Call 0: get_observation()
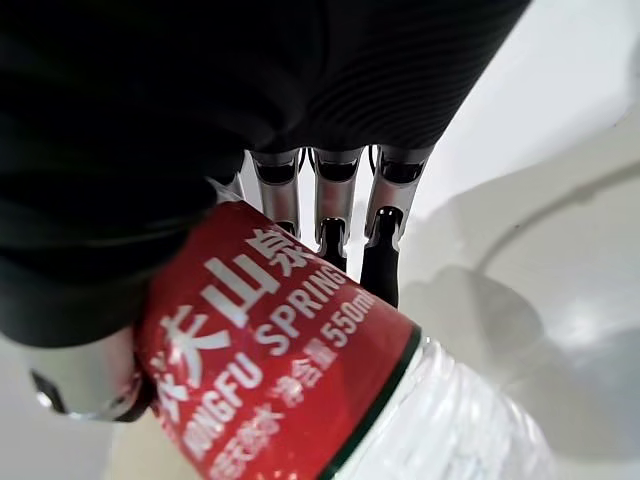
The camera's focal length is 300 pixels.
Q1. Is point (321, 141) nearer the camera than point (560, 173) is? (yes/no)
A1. yes

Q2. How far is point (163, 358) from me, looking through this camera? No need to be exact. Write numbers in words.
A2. seven centimetres

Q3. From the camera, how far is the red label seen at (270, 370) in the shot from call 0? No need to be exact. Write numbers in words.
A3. six centimetres

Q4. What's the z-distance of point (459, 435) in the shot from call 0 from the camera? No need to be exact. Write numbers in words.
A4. six centimetres

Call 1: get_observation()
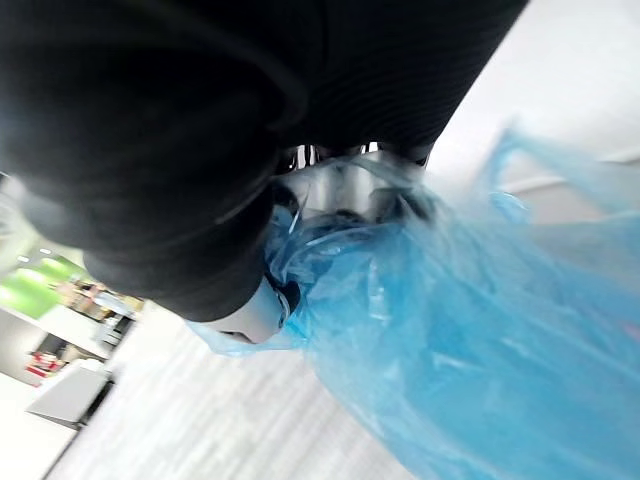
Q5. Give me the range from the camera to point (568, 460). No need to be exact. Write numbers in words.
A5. fourteen centimetres

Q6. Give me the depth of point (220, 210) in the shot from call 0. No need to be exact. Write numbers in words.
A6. eight centimetres

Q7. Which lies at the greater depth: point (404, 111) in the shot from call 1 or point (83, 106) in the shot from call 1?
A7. point (404, 111) in the shot from call 1

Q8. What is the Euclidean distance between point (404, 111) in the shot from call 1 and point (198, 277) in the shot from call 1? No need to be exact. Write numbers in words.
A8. six centimetres

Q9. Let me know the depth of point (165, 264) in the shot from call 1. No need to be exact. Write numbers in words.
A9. seven centimetres

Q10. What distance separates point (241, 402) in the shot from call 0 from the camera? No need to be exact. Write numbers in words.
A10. six centimetres

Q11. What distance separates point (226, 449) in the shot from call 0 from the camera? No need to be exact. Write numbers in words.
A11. six centimetres

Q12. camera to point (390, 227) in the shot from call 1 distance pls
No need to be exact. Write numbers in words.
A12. thirteen centimetres

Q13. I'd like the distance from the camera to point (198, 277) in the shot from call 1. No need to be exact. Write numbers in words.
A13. eight centimetres

